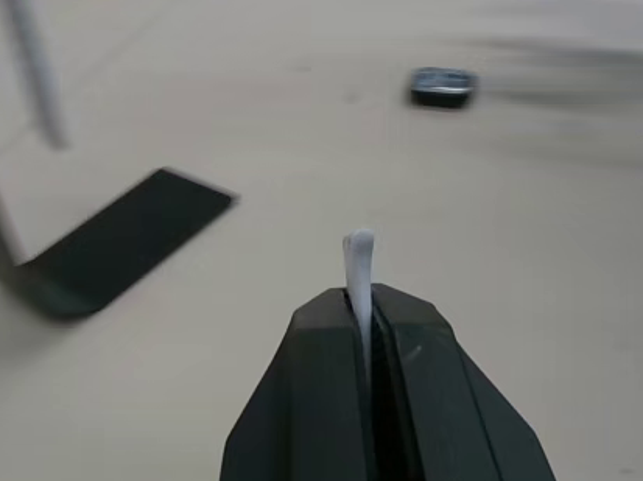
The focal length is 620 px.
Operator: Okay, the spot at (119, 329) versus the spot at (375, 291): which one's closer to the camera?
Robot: spot at (375, 291)
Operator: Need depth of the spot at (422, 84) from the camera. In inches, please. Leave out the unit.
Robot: 15.2
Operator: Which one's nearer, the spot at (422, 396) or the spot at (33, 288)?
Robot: spot at (422, 396)
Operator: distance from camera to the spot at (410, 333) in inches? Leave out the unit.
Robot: 3.0
